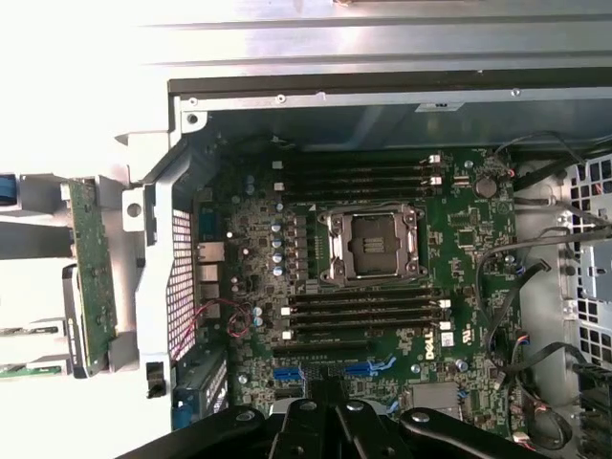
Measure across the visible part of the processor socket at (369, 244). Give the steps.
Physical size ≈ 8.2 cm
Opposite edges: (330, 247), (416, 242)
Size in pixels = √((416 - 330)² + (247 - 242)²) = 86 px
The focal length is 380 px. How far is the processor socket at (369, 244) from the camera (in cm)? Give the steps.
Depth = focal length · physical size / size in pixels = 380 · 8.2 / 86 = 36.2 cm
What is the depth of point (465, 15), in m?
0.396
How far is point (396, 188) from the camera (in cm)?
36.3
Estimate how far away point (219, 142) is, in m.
0.297
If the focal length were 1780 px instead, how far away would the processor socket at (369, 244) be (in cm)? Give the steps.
Depth = focal length · physical size / size in pixels = 1780 · 8.2 / 86 = 169.7 cm
